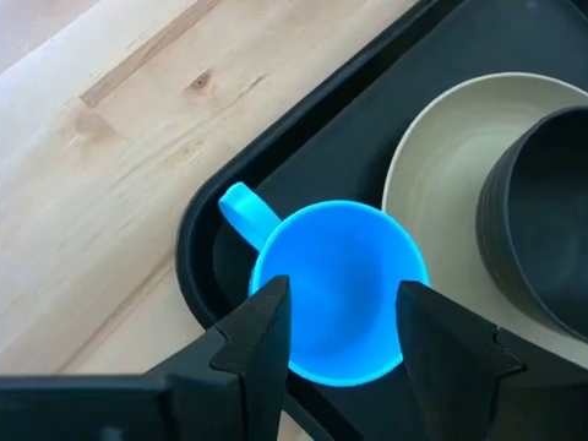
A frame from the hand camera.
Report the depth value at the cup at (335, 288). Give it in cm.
Roughly 27.7 centimeters.
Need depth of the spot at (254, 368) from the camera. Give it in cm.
Roughly 6.3 centimeters.
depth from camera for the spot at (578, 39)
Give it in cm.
Roughly 37.1 centimeters.
